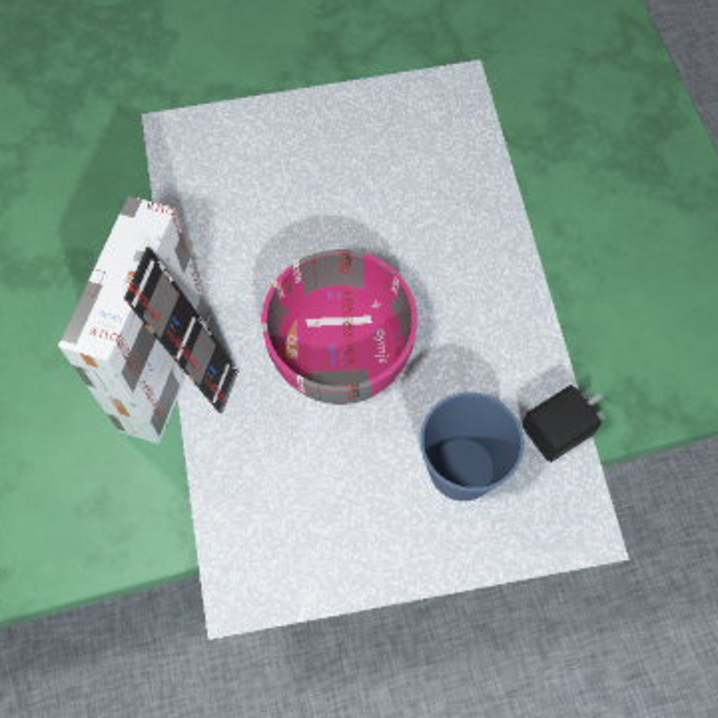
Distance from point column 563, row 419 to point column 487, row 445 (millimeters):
69
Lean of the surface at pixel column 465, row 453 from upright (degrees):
90
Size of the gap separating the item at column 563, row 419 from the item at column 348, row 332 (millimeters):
111
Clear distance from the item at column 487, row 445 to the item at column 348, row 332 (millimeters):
47
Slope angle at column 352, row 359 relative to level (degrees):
0
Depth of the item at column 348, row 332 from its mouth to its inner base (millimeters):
64
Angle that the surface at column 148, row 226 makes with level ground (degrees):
0
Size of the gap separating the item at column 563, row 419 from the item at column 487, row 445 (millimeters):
30
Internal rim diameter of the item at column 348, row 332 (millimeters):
124
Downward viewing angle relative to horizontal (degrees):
67
